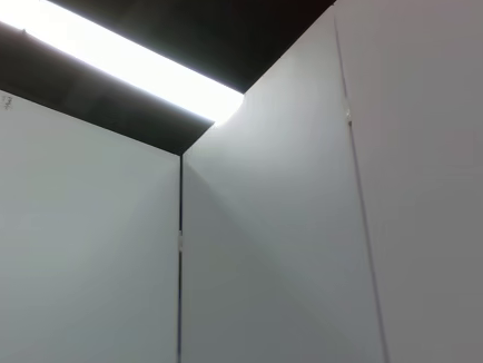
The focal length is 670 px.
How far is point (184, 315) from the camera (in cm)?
111.5
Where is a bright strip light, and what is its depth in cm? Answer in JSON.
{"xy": [117, 65], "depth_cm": 286.3}
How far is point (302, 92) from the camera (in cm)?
100.3
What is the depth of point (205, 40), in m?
3.022
